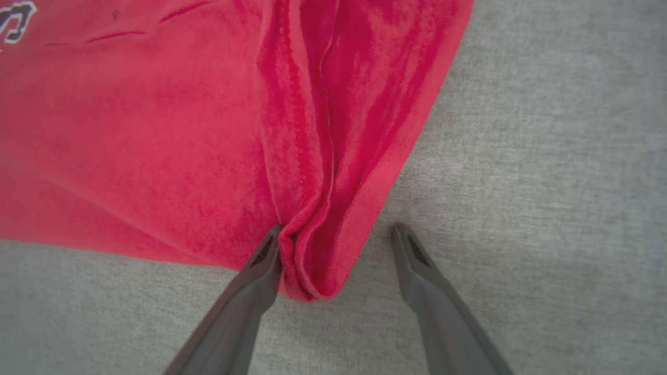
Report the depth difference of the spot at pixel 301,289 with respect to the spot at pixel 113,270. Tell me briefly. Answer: Estimated -3.1 cm.
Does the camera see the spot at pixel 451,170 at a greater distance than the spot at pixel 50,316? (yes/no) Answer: No.
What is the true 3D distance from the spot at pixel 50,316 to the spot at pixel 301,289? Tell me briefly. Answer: Around 16.5 cm, point to point.
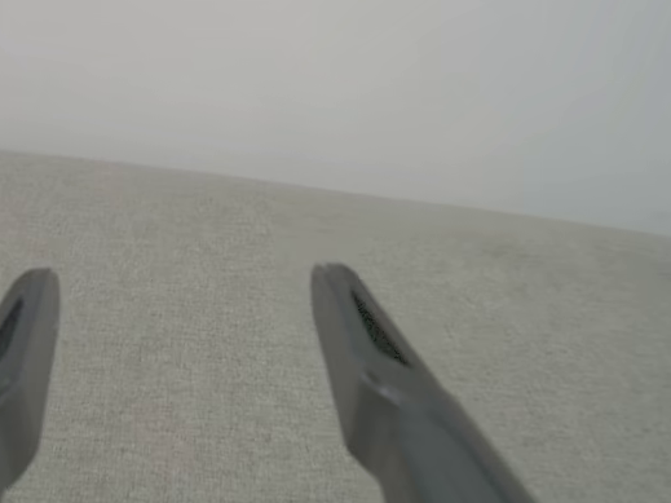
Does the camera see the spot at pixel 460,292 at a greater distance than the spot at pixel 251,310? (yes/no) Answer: Yes.
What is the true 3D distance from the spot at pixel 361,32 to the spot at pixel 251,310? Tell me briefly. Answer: Around 38.5 cm, point to point.
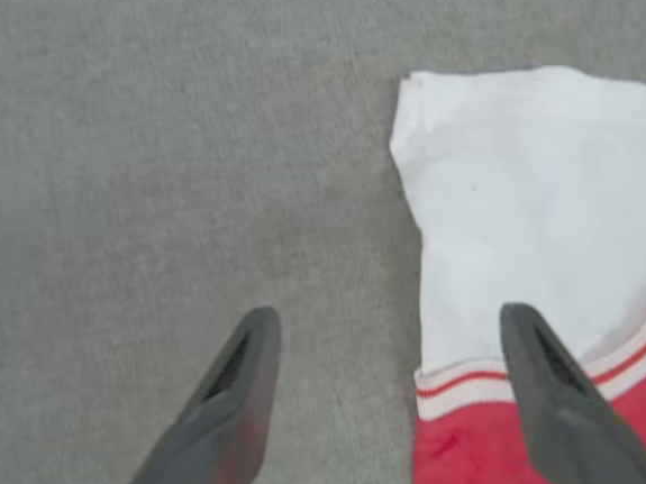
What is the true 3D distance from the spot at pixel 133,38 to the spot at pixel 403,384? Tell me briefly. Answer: Around 19.3 cm, point to point.
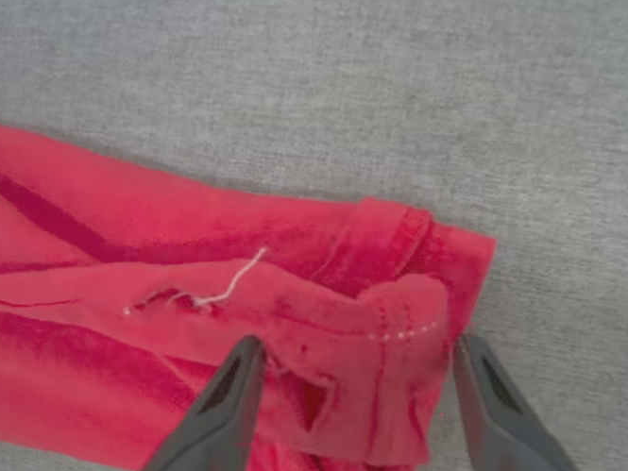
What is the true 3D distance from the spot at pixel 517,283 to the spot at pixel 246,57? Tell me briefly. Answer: Around 11.2 cm, point to point.
